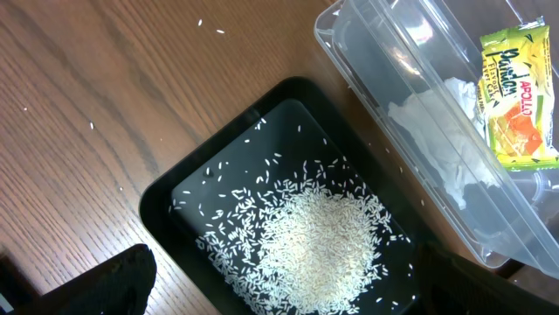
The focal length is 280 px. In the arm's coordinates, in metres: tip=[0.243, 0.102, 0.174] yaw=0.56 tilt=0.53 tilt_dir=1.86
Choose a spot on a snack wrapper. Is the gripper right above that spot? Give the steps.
Snack wrapper: pixel (515, 86)
Where the gripper would land: (250, 202)
Offset right in the picture ≈ 0.233 m
Offset up in the picture ≈ 0.110 m
Picture right, in the arm's axes = (cos(yaw), sin(yaw)) = (cos(0.56), sin(0.56)) = (0.847, 0.531)
Picture up, in the arm's axes = (-sin(yaw), cos(yaw)) = (-0.531, 0.847)
Move = offset right * picture right + offset up * picture up = 0.233 * (0.847, 0.531) + 0.110 * (-0.531, 0.847) = (0.139, 0.217) m
Goal = tip + move = (0.243, 0.102) + (0.139, 0.217) = (0.382, 0.319) m
Distance to move = sqrt(0.139^2 + 0.217^2) = 0.258 m
Lined up (within 0.02 m)? 0.258 >= 0.02, so no
